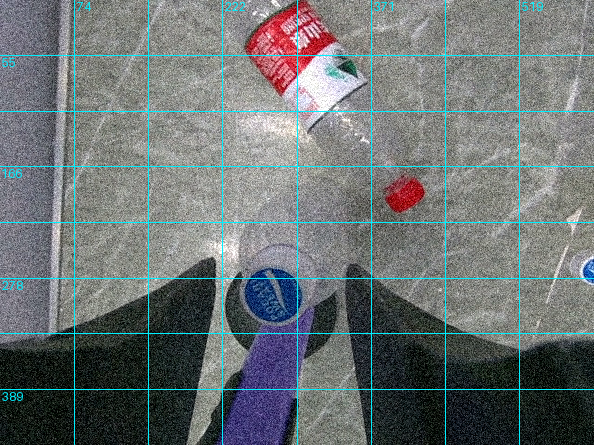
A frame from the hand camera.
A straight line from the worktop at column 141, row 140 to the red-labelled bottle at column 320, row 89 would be 19.7 cm long.
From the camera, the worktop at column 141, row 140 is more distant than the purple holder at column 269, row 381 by 18.4 cm.
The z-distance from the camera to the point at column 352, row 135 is 28.7 cm.
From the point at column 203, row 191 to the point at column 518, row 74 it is 30.8 cm.
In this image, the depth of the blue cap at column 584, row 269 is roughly 32.4 cm.
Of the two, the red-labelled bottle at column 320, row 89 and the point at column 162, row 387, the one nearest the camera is the point at column 162, row 387.
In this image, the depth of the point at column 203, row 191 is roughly 36.7 cm.
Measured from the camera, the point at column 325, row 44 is 27.4 cm away.
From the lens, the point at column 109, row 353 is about 6.3 cm away.
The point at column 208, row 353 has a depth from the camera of 40.5 cm.
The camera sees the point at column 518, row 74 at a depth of 31.1 cm.
